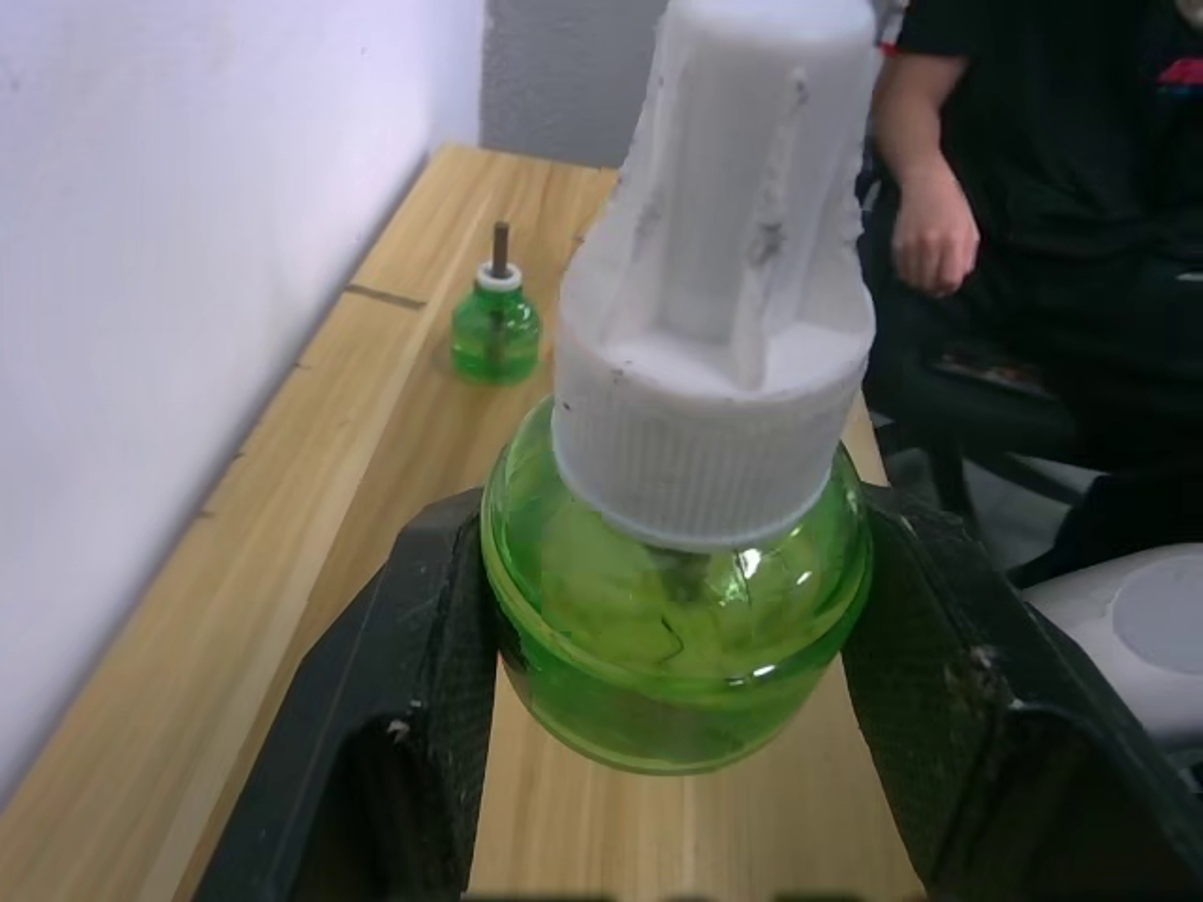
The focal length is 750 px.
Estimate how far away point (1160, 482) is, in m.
0.835
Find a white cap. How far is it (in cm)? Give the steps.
Position in the image: (717, 337)
Edge pixels: (571, 266), (861, 280)
Size in pixels = sqrt((861 - 571)**2 + (280 - 266)**2) = 290 px
Actual size ~ 2.3 cm
Depth = focal length * actual size / size in pixels = 750 * 2.3 / 290 = 5.9 cm
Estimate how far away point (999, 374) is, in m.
0.903
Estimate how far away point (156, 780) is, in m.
0.222
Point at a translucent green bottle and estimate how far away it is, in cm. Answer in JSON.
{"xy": [662, 662], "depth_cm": 6.8}
